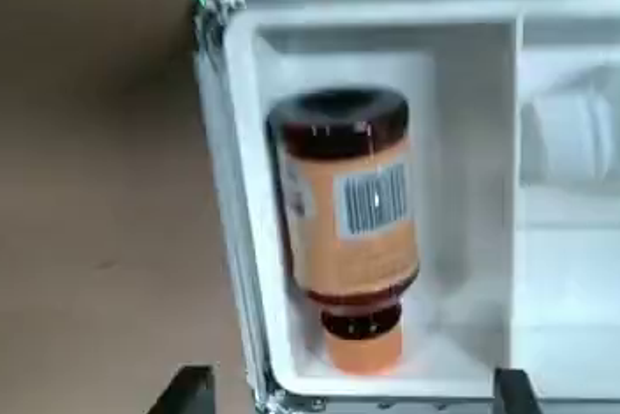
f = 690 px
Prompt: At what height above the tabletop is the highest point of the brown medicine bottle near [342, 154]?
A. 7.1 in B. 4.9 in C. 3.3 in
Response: B.

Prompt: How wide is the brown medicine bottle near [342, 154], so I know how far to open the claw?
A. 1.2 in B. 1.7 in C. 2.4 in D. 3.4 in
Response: B.

